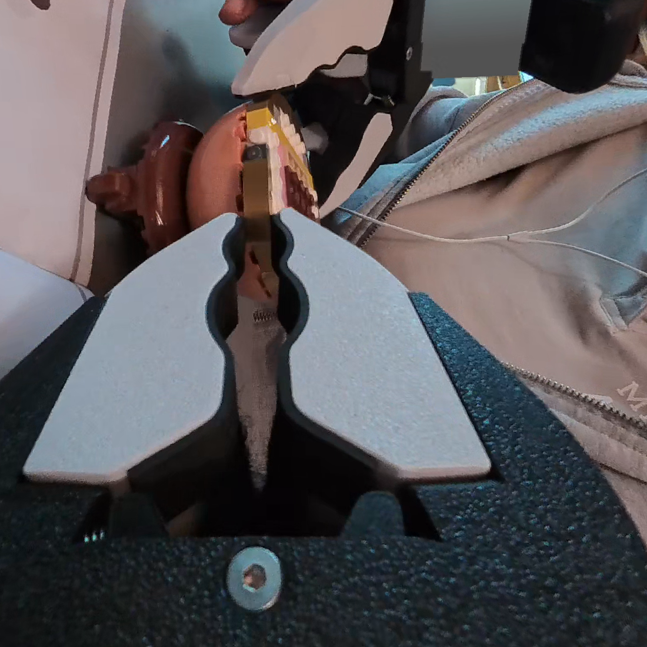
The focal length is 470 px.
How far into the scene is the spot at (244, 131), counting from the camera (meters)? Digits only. 0.15
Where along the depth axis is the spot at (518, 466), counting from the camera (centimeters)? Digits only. 7
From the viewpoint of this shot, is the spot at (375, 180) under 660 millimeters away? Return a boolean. True
